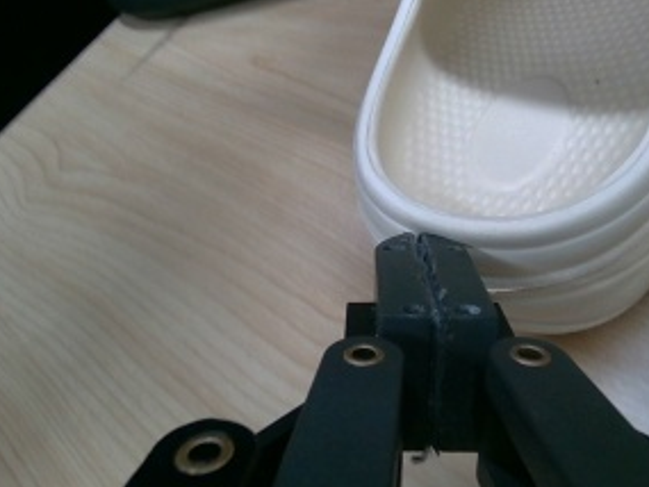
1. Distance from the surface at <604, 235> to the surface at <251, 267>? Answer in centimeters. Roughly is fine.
14 cm.
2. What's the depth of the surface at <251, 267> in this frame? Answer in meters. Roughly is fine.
0.20 m.
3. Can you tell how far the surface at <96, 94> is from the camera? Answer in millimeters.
331 mm.
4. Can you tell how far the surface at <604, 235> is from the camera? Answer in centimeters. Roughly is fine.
9 cm.
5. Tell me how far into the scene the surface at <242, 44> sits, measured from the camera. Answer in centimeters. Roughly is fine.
29 cm.
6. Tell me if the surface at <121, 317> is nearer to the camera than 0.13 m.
Nope.
